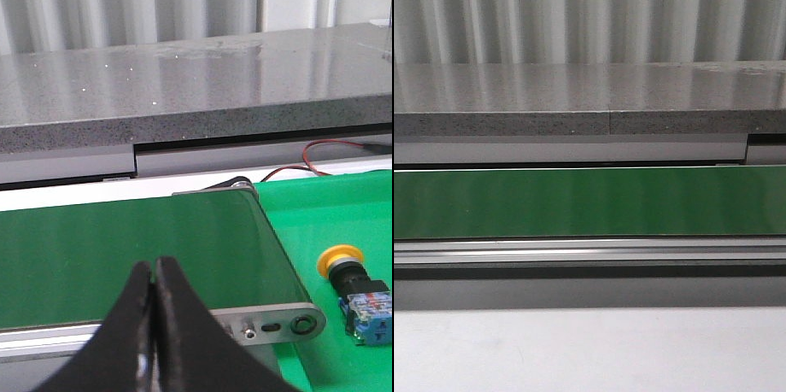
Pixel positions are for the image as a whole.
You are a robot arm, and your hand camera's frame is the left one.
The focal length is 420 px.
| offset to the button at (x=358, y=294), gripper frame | right 0.13 meters, down 0.10 meters, forward 0.13 meters |
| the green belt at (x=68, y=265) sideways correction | left 0.06 meters |
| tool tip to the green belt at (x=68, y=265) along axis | 0.15 meters |
